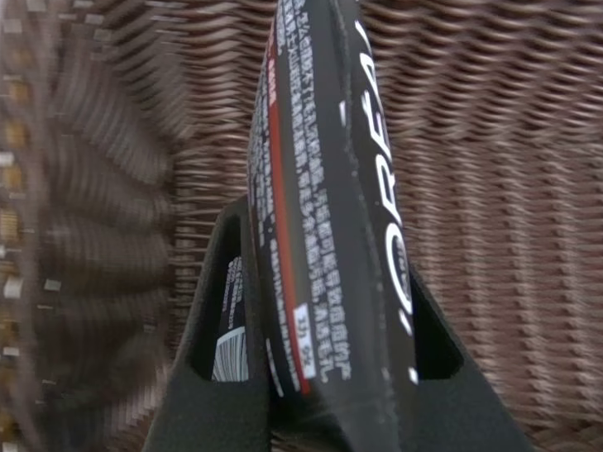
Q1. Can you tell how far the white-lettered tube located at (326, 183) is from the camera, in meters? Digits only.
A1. 0.072

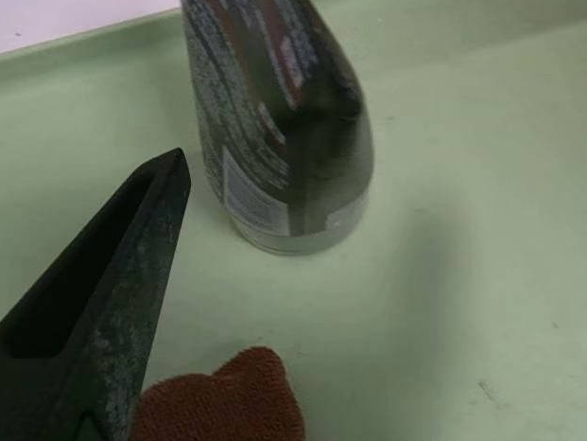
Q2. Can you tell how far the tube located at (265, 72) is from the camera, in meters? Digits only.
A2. 0.102

